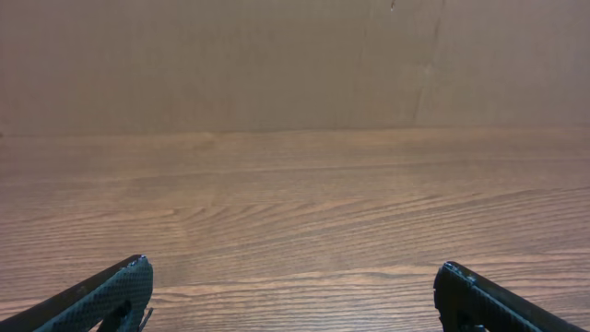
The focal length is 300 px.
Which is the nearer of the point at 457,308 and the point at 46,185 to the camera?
the point at 457,308

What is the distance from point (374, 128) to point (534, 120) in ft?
1.324

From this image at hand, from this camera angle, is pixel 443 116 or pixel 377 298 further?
pixel 443 116

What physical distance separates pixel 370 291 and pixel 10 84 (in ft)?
2.142

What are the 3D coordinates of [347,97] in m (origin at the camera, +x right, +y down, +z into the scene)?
(0.101, -0.140, 0.605)

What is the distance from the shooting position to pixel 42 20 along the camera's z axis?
46.1cm

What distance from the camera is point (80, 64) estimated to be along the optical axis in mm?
502

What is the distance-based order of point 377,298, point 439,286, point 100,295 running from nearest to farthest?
point 100,295, point 439,286, point 377,298

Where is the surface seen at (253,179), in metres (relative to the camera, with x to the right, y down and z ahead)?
(-0.065, 0.019, 0.454)

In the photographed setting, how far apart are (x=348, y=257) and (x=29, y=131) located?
0.621 metres

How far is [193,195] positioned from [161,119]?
0.241 m

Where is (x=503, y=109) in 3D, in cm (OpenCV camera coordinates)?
(47.1, -13.1, 67.6)

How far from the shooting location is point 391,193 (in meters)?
0.435

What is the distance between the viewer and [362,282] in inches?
11.65

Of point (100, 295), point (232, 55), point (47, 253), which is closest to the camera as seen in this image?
point (100, 295)

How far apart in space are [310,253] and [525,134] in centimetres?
60.7

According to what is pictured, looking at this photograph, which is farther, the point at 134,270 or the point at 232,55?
the point at 232,55

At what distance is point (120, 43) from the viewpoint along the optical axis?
49.4 centimetres

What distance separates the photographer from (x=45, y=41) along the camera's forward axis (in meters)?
0.477

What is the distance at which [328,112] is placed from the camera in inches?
24.33

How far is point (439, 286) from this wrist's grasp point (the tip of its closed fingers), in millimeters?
46

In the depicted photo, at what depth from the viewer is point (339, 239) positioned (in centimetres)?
34.8

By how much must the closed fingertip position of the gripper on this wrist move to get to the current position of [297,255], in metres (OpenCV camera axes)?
(0.001, 0.062, 0.228)

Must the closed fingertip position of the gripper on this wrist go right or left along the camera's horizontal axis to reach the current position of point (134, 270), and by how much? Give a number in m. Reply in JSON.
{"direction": "left", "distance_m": 0.046}

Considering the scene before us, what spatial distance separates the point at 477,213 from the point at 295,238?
0.253 meters

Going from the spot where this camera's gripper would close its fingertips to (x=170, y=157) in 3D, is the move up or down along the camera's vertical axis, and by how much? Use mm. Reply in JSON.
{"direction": "up", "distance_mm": 50}

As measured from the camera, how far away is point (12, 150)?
506mm
